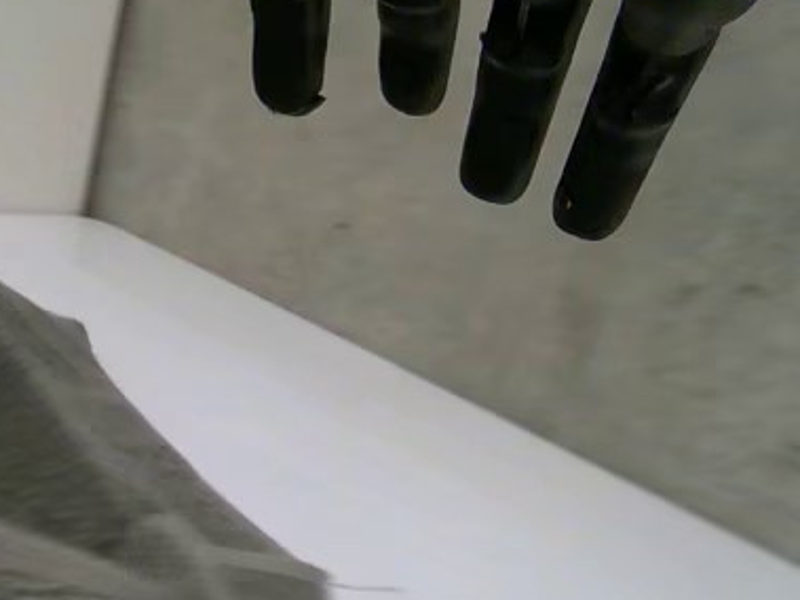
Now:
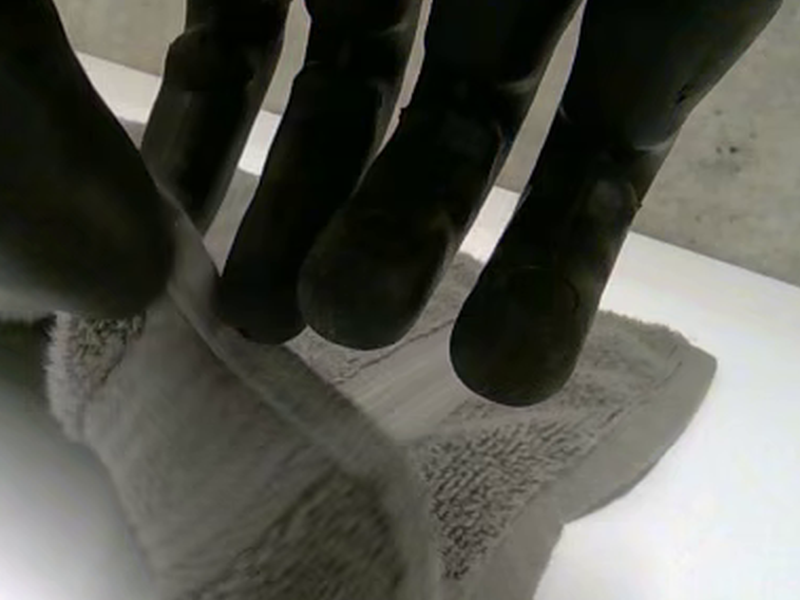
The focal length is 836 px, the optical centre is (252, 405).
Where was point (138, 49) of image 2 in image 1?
[209, 249]
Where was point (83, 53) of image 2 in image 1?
[156, 245]
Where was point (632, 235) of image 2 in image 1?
[688, 519]
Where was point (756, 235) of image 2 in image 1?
out of view
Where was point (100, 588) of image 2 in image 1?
out of view
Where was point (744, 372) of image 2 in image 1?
out of view
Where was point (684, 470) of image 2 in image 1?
out of view
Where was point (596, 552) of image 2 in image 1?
out of view
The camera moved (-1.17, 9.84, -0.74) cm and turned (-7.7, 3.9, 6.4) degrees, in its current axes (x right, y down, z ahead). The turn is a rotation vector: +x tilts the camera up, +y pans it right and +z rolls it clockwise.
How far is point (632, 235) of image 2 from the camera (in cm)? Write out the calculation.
In image 1: (688, 519)
Lens distortion: small
Corrected for the turn = (688, 519) rotated by (7.7, -3.9, -6.4) degrees = (619, 360)
Disparity in y = 360 - 235 = 125 px
Pixels from centre = 360 - 405 = -45 px
Depth = (focal length * move down - pixels from centre * move ahead) / disparity = (836 * 9.84 - (-45) * (-0.74)) / 125 = (8226.24 - 33.3) / 125 = 8192.94 / 125 = 65.5 cm
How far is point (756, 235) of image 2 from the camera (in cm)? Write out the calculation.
In image 1: out of view, so can't triangulate
Depth ≈ 61.4 cm
